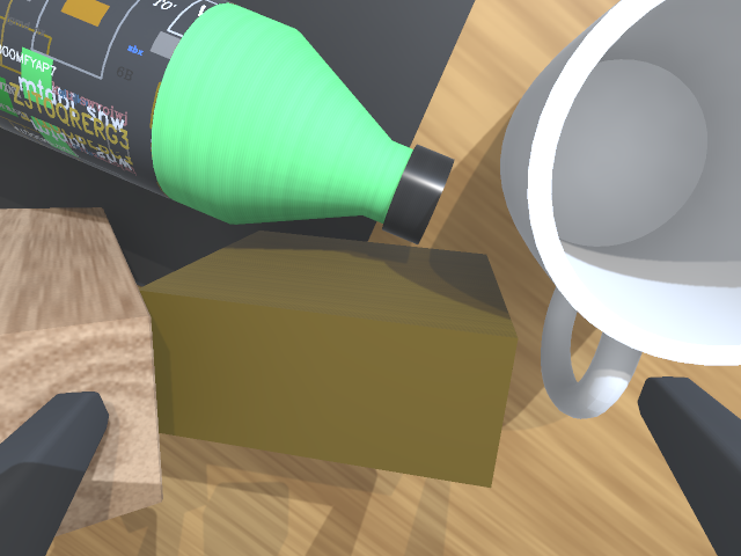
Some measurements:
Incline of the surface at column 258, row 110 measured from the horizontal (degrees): 31
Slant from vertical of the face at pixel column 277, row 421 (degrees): 90
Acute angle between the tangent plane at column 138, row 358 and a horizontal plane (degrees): 41
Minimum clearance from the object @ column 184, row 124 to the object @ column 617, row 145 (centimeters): 1.5
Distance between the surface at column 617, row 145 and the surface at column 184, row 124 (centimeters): 14.7
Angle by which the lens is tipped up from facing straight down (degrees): 18
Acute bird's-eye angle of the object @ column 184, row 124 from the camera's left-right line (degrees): 21
